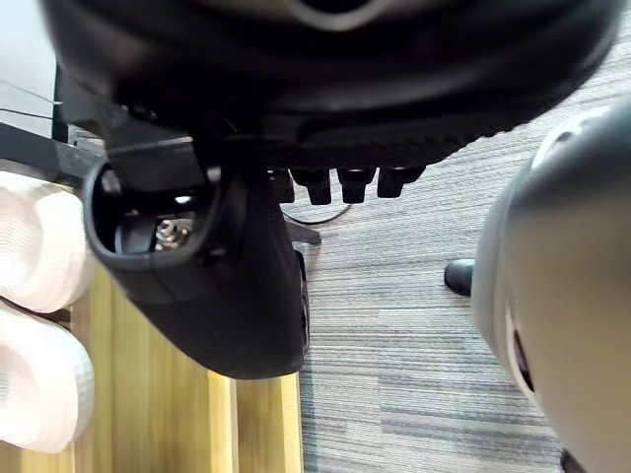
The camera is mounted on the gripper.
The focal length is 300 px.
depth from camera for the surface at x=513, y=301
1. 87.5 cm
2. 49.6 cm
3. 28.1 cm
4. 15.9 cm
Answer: 4
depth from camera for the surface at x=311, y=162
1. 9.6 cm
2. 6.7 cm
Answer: 2
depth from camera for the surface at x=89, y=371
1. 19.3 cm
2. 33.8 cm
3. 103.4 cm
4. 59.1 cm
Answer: 1
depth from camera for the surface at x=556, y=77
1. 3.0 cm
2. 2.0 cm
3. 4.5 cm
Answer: 3
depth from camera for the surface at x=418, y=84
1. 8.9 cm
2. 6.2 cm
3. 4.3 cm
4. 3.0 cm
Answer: 3
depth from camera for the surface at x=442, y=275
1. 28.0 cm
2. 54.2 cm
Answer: 2
